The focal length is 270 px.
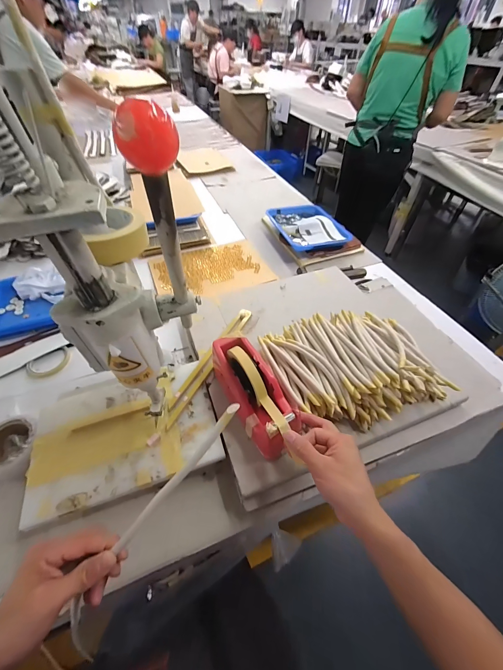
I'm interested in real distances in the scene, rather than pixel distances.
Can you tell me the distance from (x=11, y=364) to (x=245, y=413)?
55.5 centimetres

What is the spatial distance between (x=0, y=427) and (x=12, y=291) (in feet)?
1.360

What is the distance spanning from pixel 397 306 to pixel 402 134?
1.076 meters

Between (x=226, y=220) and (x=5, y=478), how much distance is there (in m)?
0.945

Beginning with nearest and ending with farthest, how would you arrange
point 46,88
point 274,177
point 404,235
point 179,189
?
point 46,88
point 179,189
point 274,177
point 404,235

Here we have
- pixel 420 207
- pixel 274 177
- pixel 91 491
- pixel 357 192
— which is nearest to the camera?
pixel 91 491

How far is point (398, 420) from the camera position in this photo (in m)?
0.462

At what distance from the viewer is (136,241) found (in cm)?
34.1

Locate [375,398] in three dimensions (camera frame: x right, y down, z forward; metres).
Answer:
(0.205, 0.105, 0.439)

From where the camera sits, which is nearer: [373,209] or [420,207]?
[373,209]

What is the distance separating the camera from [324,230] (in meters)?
0.888

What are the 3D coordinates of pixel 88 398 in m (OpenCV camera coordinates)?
(-0.304, 0.118, 0.497)

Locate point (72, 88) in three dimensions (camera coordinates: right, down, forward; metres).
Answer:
(-1.223, -1.686, 1.824)

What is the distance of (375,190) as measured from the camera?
4.724 ft

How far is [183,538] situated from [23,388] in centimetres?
45.5

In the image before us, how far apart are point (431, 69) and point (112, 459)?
1731 millimetres

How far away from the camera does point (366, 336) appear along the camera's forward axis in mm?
493

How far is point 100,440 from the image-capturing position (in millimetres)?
443

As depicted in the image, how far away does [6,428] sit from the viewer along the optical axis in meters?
0.475

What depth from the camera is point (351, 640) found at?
0.656 m

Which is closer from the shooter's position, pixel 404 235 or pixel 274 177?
pixel 274 177

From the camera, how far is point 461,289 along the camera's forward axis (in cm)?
164.2

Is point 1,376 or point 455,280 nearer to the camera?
point 1,376
